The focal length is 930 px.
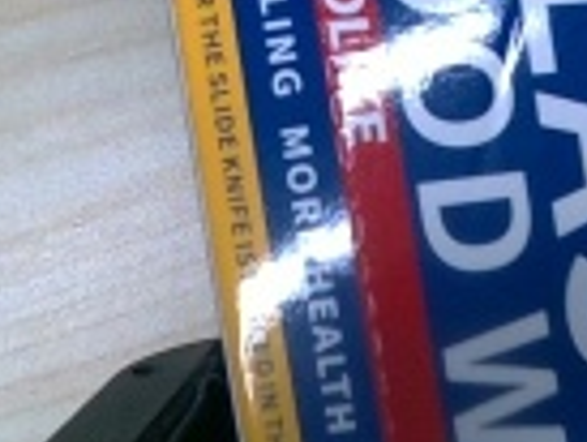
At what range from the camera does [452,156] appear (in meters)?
0.092

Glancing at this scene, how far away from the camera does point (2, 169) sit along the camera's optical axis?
130 mm

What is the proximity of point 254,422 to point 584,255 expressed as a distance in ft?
0.125

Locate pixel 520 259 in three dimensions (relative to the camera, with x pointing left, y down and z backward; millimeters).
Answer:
(-22, 4, -90)

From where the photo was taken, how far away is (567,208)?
91 millimetres

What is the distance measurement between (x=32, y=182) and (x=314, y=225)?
0.061 metres

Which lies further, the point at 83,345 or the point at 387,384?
the point at 83,345

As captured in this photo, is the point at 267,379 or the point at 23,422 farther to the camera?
the point at 23,422

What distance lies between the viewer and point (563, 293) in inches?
3.53

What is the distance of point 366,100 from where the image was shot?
0.093 meters

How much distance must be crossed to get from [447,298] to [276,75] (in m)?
0.027

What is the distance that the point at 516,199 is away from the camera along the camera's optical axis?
9.1cm

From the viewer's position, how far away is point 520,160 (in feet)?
0.301

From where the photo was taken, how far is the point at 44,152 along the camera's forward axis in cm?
13.1

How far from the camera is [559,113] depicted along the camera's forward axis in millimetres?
92

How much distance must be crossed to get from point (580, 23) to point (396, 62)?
19 mm

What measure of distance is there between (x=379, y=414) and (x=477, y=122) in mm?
31

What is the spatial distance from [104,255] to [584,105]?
6.7 cm

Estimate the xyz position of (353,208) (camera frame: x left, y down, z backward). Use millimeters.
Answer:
(-6, -1, -91)

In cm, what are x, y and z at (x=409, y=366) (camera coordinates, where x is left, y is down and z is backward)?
(-1.1, 1.4, -8.7)
